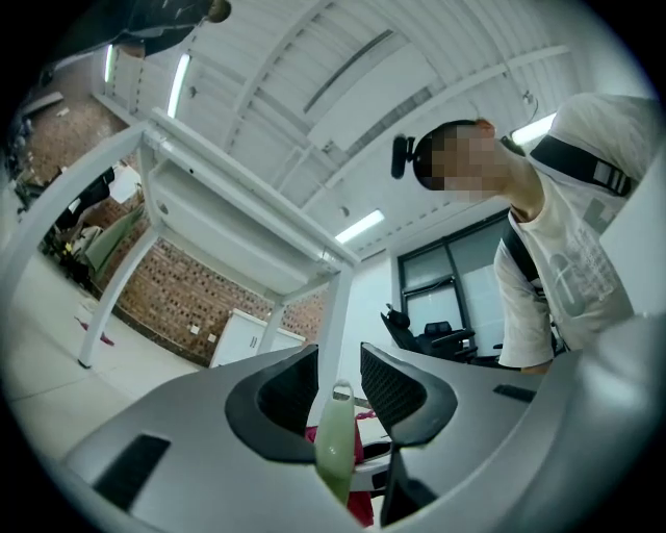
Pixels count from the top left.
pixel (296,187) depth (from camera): 255 cm
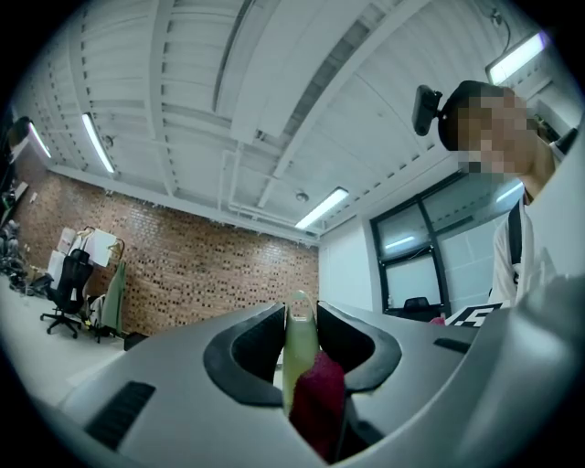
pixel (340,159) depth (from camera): 172 cm
